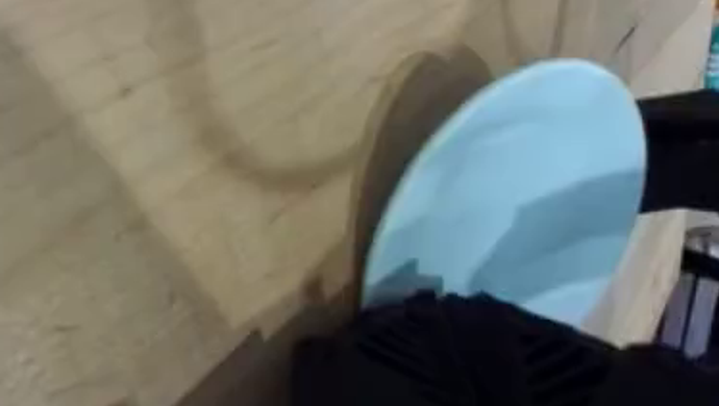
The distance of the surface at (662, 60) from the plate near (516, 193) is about 14 inches.
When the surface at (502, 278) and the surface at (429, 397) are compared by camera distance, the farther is the surface at (502, 278).
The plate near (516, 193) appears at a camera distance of 8 inches.
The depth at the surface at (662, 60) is 20 inches.
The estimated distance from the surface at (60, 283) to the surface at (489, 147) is 5 inches.
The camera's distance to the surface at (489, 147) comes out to 8 inches.
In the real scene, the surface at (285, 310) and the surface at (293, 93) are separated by 2 inches, point to point.
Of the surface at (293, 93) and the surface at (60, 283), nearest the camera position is the surface at (60, 283).
